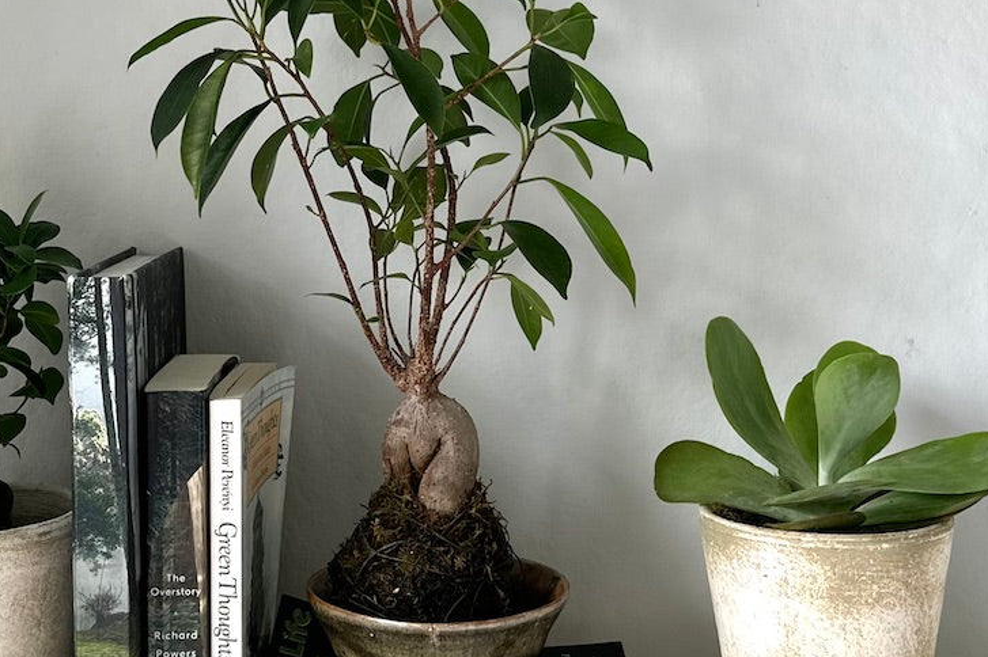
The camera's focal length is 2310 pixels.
1. How long is the exposed bonsai root located at column 427, row 561, as best you can tell? Answer in a sentence.
Lengthwise, the exposed bonsai root located at column 427, row 561 comes in at around 3.6 inches.
2. Estimate the camera's range to the ficus bonsai tree located at column 405, row 136. Answer in a sentence.
By my estimate, the ficus bonsai tree located at column 405, row 136 is 49.1 inches from the camera.
3. Estimate the camera's range to the upright book located at column 112, row 512. Answer in a sentence.
The depth of the upright book located at column 112, row 512 is 42.5 inches.
